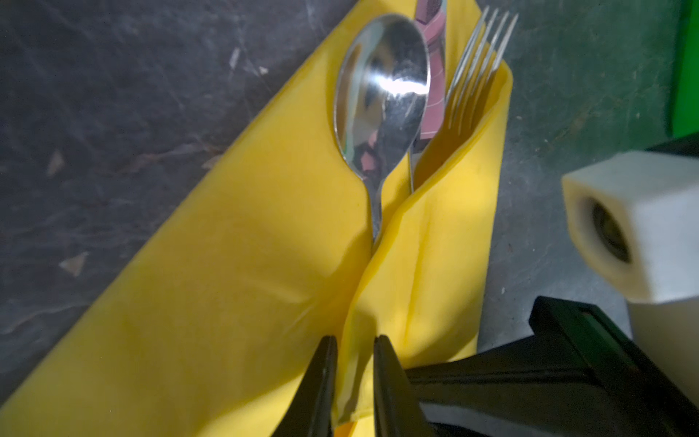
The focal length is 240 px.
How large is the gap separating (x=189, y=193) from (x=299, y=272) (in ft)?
0.134

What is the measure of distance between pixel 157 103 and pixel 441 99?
0.301 feet

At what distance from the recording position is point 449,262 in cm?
10.1

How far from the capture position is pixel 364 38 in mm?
72

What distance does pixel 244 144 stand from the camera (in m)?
0.072

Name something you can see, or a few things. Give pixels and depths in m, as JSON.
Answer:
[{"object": "spoon", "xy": [381, 95], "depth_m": 0.078}]

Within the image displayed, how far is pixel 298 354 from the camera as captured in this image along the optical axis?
0.300 feet

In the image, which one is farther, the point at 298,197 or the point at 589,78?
the point at 589,78

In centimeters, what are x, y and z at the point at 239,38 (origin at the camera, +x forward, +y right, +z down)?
(6.8, -3.2, -4.5)

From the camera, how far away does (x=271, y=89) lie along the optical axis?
0.074 meters

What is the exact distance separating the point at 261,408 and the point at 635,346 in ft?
0.497

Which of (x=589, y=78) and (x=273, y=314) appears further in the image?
(x=589, y=78)

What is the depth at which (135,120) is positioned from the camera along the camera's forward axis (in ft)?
0.205

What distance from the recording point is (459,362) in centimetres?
10.5

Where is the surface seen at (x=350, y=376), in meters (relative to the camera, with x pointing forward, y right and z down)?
(0.088, -0.001, 0.056)

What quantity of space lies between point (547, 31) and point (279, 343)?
17.8 centimetres

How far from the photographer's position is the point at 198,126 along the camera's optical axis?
0.068 metres
